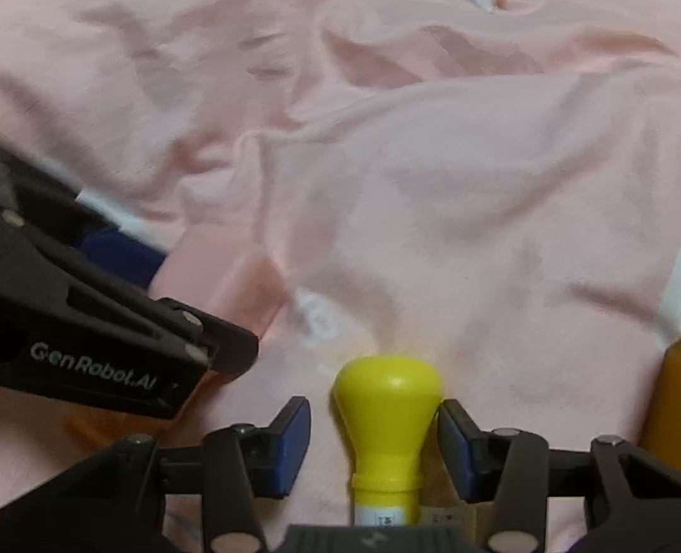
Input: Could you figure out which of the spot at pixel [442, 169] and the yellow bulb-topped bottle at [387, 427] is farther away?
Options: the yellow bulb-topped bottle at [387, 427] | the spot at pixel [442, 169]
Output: the spot at pixel [442, 169]
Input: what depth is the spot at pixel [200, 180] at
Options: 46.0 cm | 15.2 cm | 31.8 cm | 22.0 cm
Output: 22.0 cm
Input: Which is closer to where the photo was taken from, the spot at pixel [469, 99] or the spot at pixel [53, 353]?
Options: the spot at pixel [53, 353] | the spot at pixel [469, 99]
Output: the spot at pixel [53, 353]
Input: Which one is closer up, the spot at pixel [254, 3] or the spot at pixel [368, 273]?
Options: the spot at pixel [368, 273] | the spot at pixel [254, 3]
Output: the spot at pixel [368, 273]
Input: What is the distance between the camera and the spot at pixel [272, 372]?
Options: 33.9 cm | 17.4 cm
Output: 17.4 cm
